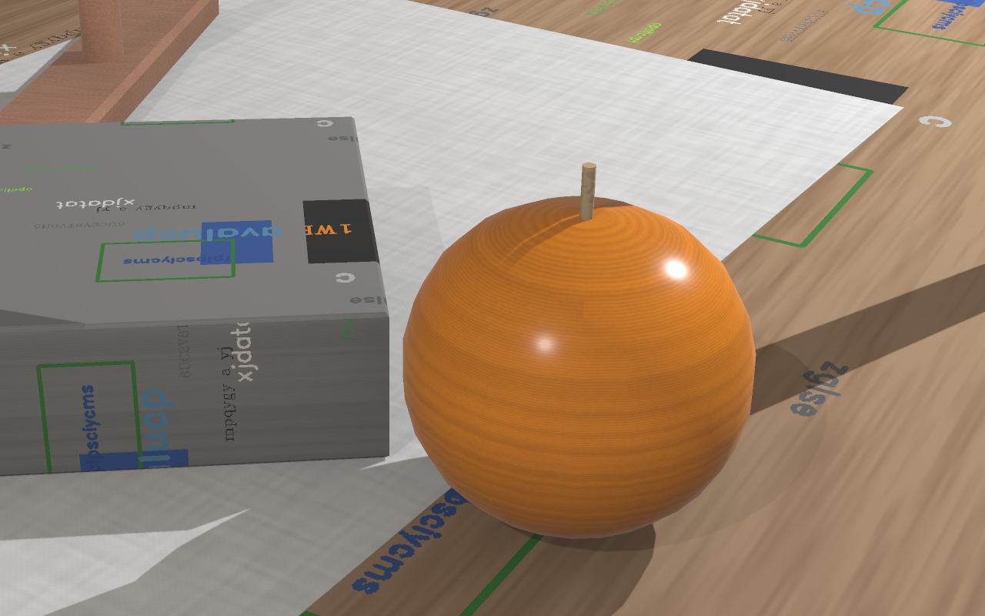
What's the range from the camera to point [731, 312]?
It's 30 cm away.

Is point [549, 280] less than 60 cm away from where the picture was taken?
yes

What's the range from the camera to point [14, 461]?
That's 34 cm.

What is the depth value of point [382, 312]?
Around 33 cm.

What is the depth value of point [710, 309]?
That's 30 cm.

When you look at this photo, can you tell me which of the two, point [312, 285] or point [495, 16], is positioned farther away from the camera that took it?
Point [495, 16] is further.

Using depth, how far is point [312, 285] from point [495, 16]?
My estimate is 29 cm.

